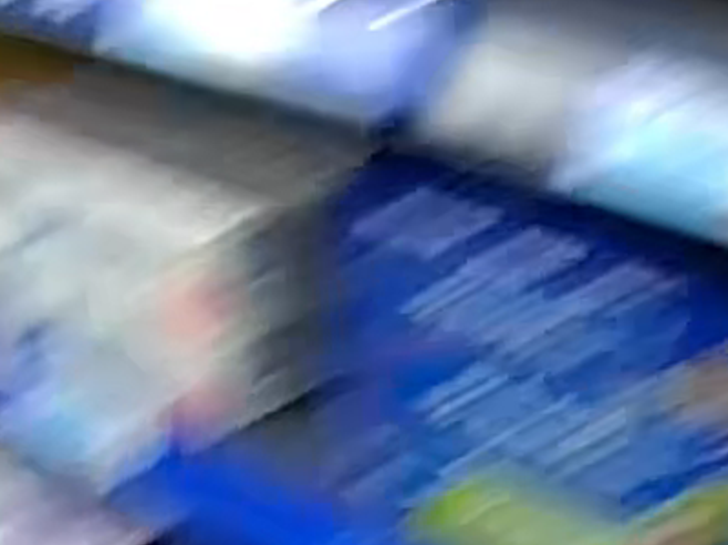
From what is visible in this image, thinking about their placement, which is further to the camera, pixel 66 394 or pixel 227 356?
pixel 66 394

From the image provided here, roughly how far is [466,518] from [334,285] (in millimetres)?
111

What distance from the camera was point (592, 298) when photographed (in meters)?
0.50

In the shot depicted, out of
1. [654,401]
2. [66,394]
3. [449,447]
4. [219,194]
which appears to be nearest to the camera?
[654,401]

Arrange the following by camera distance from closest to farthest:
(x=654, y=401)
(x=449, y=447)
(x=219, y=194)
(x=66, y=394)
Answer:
(x=654, y=401)
(x=449, y=447)
(x=219, y=194)
(x=66, y=394)

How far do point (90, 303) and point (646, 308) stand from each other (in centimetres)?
31.3

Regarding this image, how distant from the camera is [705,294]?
475mm

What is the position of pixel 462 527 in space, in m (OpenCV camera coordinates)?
(0.040, 0.105, 0.567)

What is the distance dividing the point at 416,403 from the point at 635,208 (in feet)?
0.52

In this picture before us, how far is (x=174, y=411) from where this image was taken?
67.0 centimetres

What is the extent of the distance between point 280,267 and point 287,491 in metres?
0.11

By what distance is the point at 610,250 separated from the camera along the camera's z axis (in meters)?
0.49

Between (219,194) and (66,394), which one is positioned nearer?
(219,194)

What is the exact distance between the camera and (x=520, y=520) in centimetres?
54.7

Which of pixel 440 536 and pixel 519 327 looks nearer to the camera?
pixel 519 327

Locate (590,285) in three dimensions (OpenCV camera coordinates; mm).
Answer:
(82, 5, 503)

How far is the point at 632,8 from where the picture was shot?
0.89 metres

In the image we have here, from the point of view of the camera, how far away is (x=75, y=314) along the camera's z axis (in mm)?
706

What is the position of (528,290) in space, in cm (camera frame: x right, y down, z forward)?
(6.1, 0.7, 51.6)

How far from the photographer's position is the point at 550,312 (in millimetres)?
515

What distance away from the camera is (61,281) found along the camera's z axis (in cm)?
69.9

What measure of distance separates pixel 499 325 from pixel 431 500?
90 millimetres

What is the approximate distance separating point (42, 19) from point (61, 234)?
0.12m
